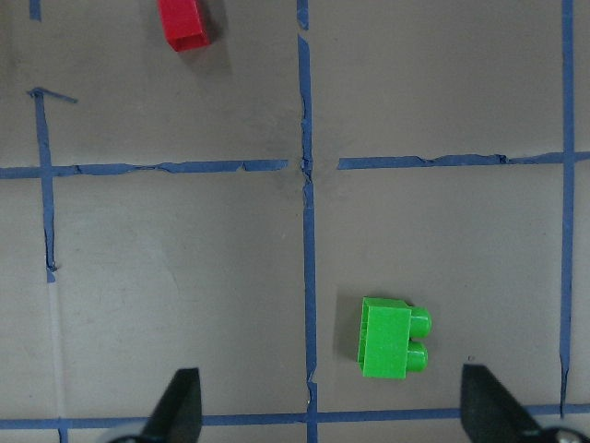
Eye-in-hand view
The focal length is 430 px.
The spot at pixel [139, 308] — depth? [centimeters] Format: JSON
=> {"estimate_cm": 39.8}
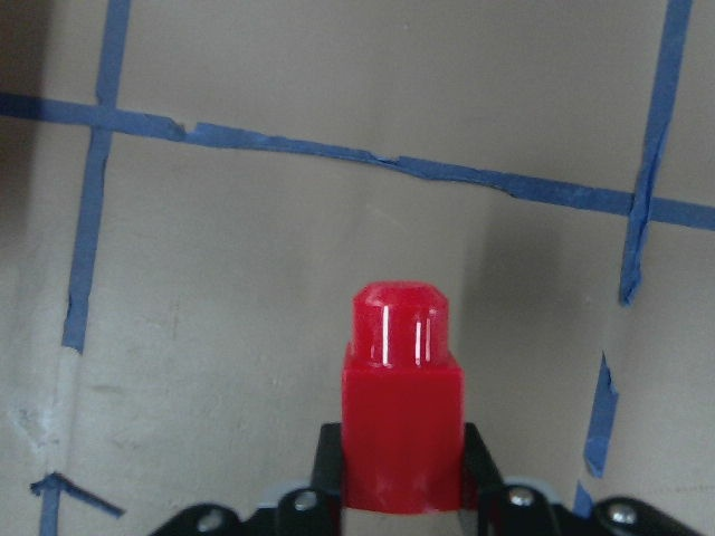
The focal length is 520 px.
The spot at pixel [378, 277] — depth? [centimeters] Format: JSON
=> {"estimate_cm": 22.8}
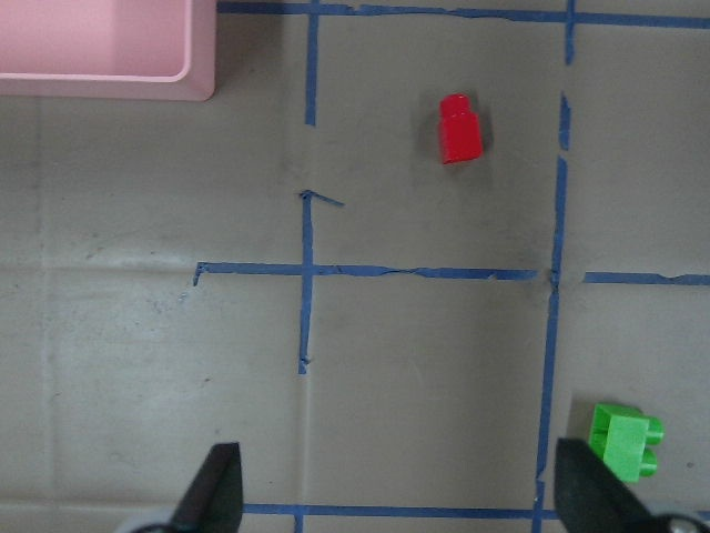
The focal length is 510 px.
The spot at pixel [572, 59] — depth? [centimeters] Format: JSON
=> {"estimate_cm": 47.4}
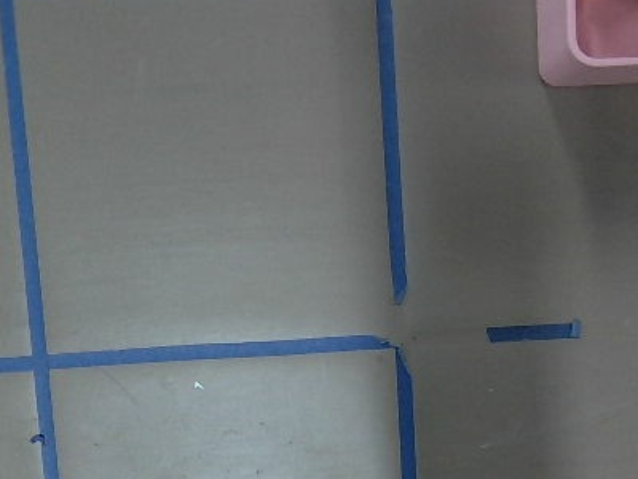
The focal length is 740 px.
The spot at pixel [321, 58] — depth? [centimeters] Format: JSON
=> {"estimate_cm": 48.1}
